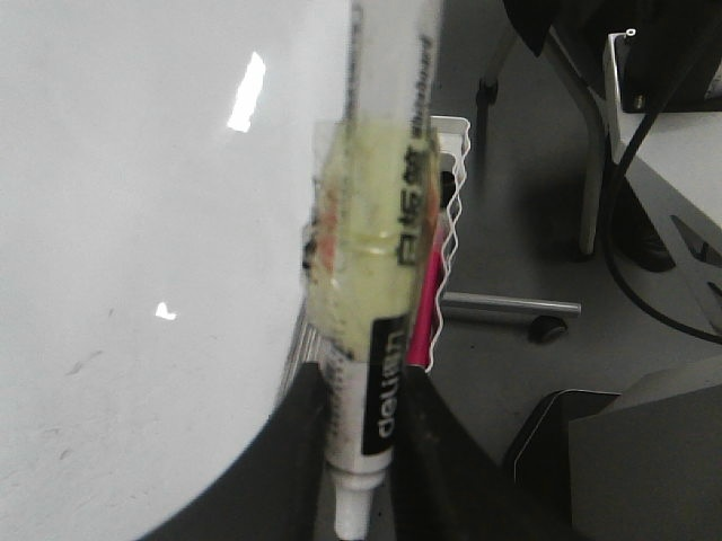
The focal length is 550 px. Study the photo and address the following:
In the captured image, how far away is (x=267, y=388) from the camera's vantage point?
0.213m

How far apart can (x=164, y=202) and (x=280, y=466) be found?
0.529ft

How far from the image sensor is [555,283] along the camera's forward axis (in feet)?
3.799

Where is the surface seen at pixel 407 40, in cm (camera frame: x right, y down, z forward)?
(0.7, -3.3, 8.8)

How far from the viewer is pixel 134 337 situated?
0.193 meters

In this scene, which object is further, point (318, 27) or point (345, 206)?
point (318, 27)

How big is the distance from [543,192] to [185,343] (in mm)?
1190

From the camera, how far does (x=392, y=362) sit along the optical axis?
0.308 feet

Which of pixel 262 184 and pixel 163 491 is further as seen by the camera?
pixel 262 184

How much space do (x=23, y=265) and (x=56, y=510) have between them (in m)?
0.076

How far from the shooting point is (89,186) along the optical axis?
201 millimetres

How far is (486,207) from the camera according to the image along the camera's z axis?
128.3cm

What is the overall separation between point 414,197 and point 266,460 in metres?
0.045

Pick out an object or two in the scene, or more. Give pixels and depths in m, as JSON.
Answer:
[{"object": "marker pen", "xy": [378, 293], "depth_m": 0.089}]

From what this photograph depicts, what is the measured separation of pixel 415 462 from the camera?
0.082 meters

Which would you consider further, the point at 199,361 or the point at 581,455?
the point at 581,455

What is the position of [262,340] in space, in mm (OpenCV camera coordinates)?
(-39, 37, 219)

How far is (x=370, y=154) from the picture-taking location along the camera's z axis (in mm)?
87
